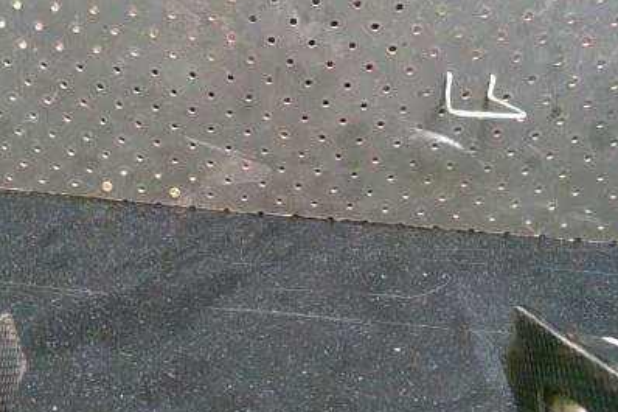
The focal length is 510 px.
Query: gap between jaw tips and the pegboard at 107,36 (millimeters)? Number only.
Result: 280
